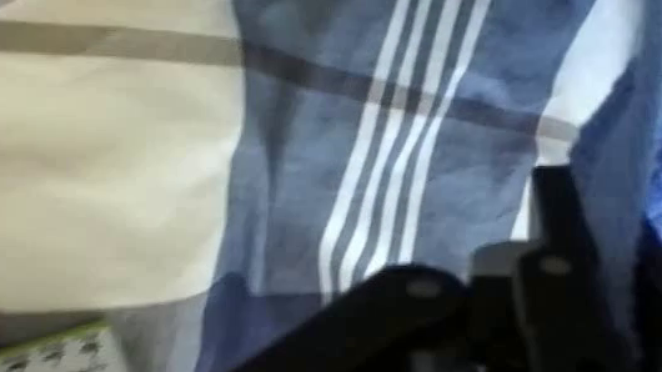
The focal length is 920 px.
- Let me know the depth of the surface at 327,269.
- 13.9 inches
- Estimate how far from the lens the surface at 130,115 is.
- 10.9 inches
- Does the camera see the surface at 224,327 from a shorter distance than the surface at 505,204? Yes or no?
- Yes
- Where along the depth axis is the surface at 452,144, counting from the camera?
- 14.0 inches
